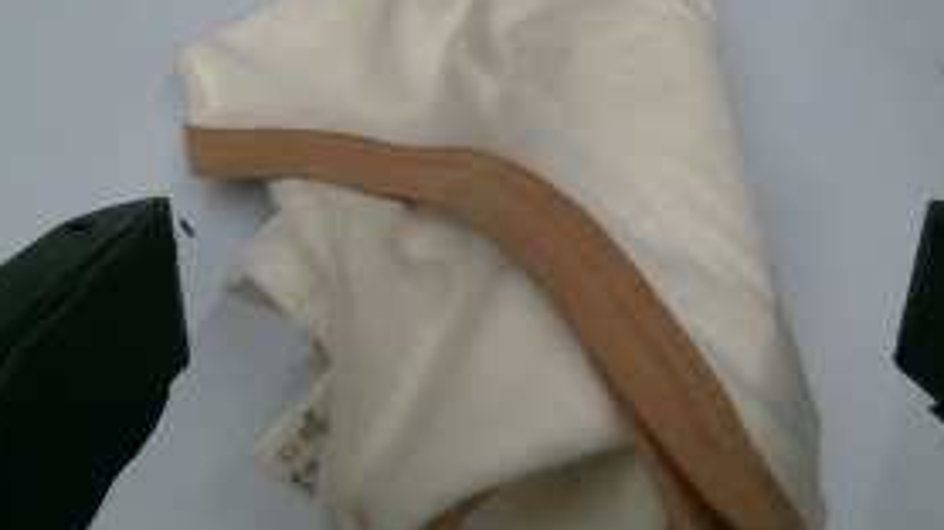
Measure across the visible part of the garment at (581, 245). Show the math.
Physical span ≈ 6.9 cm
Endpoints: (323, 343), (746, 184)
Span in the image = √((746 - 323)² + (343 - 184)²) = 452 px
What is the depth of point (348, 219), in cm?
13.5
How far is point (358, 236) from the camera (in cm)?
12.6
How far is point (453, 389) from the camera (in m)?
0.100
